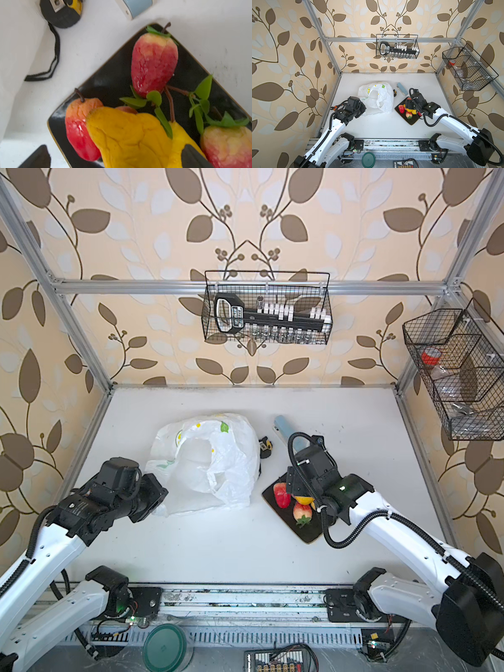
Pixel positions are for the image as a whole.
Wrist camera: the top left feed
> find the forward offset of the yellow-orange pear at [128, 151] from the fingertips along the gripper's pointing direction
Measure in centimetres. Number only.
2.5
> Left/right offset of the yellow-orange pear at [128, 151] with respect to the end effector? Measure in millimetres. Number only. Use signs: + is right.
+13
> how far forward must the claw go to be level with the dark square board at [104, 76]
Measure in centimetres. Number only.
12.8
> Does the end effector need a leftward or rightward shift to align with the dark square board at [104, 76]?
left
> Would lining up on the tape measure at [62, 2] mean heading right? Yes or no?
No.
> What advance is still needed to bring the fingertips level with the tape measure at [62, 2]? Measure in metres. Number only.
0.192
